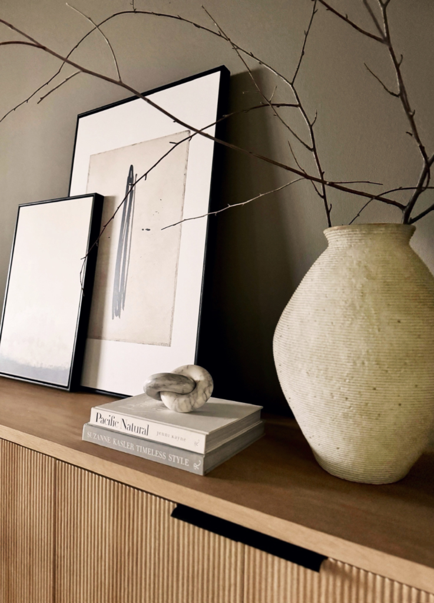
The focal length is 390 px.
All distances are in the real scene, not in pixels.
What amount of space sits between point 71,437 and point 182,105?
850 millimetres

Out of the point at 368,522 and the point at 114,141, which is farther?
the point at 114,141

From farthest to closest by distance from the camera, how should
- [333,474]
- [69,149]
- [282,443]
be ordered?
1. [69,149]
2. [282,443]
3. [333,474]

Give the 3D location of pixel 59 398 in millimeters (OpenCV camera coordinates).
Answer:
(-412, 253, 1023)

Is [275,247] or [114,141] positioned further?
[114,141]

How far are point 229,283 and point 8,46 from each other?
1.40m

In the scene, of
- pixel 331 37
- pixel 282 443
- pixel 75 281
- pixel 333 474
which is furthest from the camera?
pixel 75 281

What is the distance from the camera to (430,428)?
0.55m

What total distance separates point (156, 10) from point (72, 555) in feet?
4.55

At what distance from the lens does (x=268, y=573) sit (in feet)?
1.64

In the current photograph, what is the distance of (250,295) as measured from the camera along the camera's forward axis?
0.99 meters

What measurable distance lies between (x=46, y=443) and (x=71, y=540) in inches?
6.8

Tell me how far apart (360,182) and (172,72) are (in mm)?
664

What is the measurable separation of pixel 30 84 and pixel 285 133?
3.58ft

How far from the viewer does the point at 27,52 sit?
149 centimetres

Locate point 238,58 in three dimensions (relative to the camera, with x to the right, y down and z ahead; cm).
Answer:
(6, -63, 101)

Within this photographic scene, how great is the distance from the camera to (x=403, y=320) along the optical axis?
1.69 ft

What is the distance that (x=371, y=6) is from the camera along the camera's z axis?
2.75 ft

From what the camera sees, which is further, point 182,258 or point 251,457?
point 182,258

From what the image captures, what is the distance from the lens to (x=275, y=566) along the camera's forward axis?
1.62ft

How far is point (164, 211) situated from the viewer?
1.03 meters

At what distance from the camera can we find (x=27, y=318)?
4.03ft

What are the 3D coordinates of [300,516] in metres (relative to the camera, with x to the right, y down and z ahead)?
(0.10, 0.27, 0.49)
